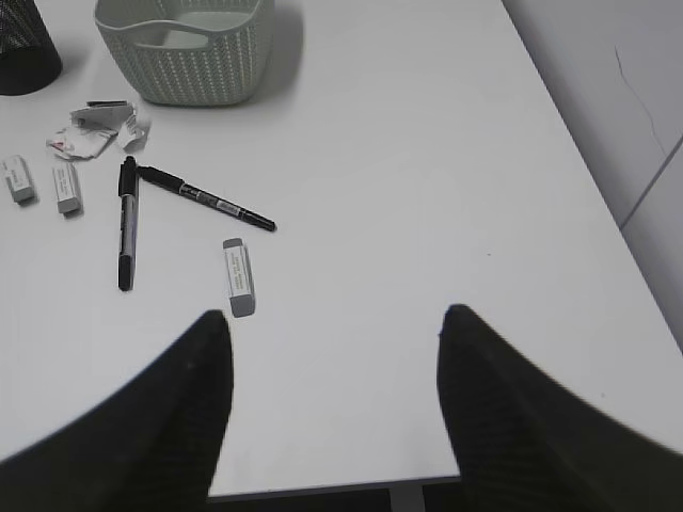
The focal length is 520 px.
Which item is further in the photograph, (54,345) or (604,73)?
(604,73)

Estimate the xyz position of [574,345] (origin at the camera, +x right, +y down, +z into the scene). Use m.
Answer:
(0.162, 0.076, 0.369)

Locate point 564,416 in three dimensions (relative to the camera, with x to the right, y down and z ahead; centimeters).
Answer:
(3.2, 2.6, 7.7)

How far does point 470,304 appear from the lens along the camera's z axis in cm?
38.8

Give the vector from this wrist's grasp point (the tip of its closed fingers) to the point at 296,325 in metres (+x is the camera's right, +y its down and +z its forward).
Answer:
(-0.033, 0.039, 0.257)

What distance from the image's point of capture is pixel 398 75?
1.830 feet

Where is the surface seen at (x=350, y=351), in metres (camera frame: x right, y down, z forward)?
(0.005, 0.080, 0.365)

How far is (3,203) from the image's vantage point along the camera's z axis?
0.450m

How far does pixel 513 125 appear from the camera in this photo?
51.0cm

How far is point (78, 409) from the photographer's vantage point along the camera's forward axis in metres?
0.342

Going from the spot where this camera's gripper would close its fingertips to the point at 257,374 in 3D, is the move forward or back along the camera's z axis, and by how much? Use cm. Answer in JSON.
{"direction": "forward", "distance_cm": 23.4}

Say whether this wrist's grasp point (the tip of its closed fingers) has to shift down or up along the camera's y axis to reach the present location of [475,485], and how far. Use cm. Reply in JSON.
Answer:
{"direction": "down", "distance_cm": 2.1}

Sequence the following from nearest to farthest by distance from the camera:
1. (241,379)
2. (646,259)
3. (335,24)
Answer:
(241,379)
(646,259)
(335,24)

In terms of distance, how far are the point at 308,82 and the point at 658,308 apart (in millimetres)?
383

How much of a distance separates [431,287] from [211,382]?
31.0cm

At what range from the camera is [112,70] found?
1.850 ft

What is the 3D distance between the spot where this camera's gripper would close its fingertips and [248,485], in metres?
0.236

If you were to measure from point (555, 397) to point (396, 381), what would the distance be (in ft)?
0.919

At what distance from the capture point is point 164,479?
0.077 metres

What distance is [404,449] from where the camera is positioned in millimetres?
326

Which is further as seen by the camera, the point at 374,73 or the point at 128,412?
the point at 374,73

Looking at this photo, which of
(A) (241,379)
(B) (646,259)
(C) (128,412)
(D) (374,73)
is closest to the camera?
(C) (128,412)

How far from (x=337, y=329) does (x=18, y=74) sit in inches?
16.63

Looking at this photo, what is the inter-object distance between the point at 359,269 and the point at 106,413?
334mm

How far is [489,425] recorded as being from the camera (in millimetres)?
89

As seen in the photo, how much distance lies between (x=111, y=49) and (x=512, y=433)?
0.505 m
